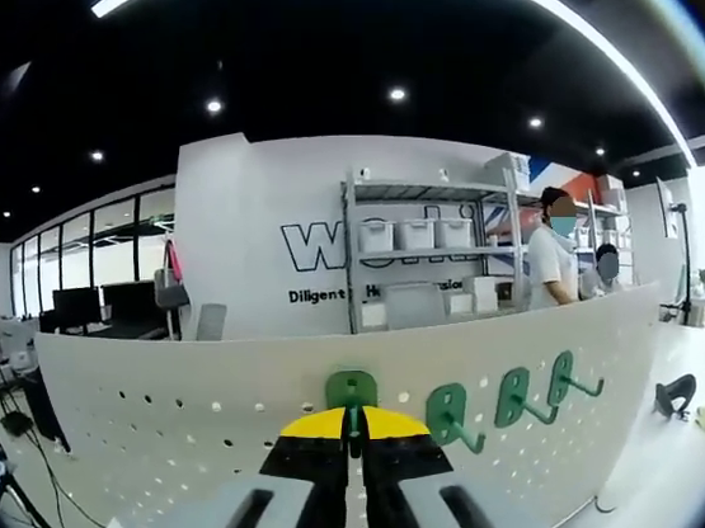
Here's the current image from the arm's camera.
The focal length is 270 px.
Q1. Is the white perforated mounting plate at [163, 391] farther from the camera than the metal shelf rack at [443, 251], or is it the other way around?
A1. metal shelf rack

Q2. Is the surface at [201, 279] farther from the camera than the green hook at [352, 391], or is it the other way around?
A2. surface at [201, 279]

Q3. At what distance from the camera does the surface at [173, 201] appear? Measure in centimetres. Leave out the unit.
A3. 281.6

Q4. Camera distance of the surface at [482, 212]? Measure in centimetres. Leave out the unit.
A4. 270.6

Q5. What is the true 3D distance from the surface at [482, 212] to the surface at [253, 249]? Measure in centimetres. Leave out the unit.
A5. 243.4

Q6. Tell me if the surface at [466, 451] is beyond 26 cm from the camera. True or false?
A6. false

